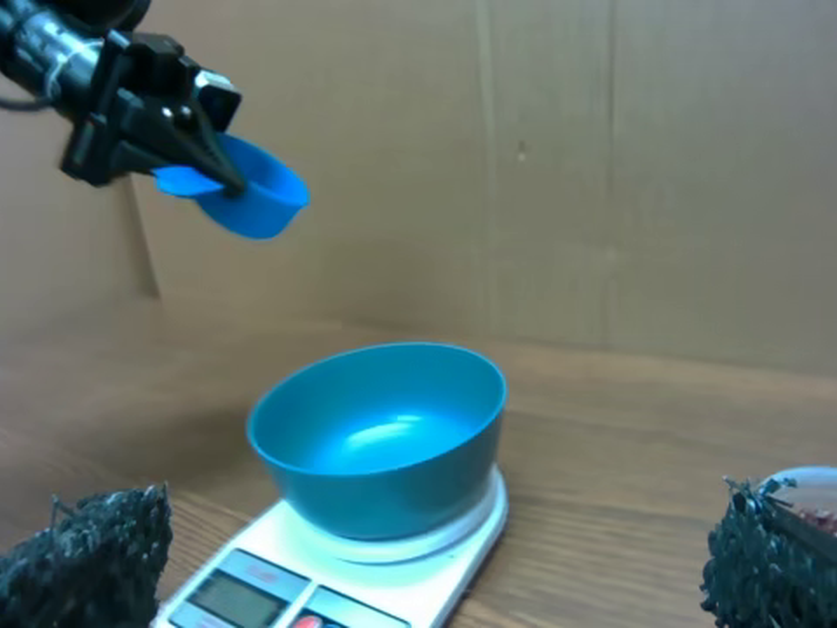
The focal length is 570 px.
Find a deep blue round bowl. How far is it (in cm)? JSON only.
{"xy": [374, 430], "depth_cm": 44.5}
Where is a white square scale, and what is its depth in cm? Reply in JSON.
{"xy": [292, 576], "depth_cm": 34.1}
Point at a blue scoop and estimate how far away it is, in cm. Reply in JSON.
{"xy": [253, 215], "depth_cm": 39.6}
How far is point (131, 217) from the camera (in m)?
1.011
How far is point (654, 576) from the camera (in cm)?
34.2
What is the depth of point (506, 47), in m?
0.605
